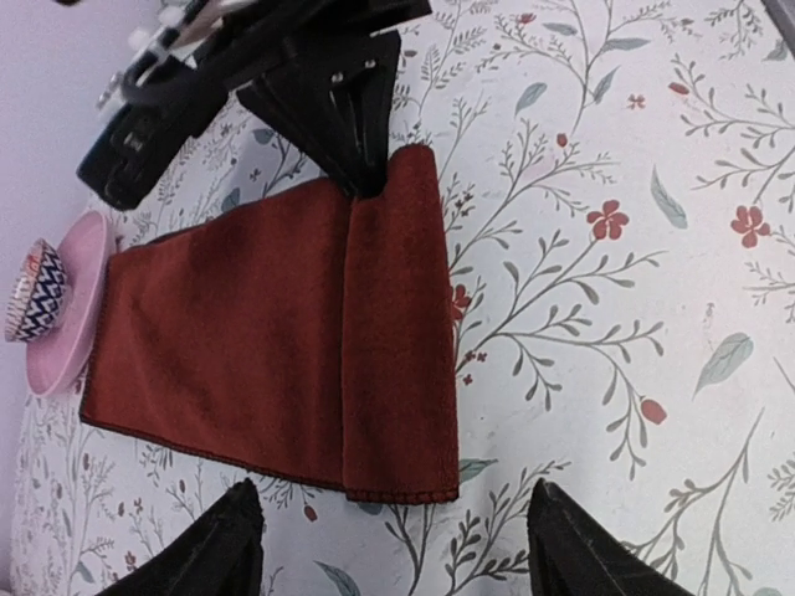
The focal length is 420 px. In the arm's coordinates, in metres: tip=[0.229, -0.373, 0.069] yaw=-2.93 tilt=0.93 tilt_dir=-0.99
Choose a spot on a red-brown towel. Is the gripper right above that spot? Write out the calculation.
Red-brown towel: at (275, 340)
Spot straight below the gripper: (464, 489)
Gap right in the image ≈ -0.090 m
Gap up in the image ≈ 0.066 m
Image right, in the arm's axes = (cos(yaw), sin(yaw)) = (cos(-2.93), sin(-2.93)) = (-0.978, -0.210)
Image up, in the arm's axes = (-sin(yaw), cos(yaw)) = (0.210, -0.978)
Move = gap right × image right + gap up × image up = -0.090 × (-0.978, -0.210) + 0.066 × (0.210, -0.978) = (0.102, -0.046) m
Target = tip + move = (0.229, -0.373) + (0.102, -0.046) = (0.331, -0.419) m
Length of the move = √(0.102² + (-0.046)²) = 0.112 m
Lined up (within 0.02 m)? 0.112 ≥ 0.02, so no
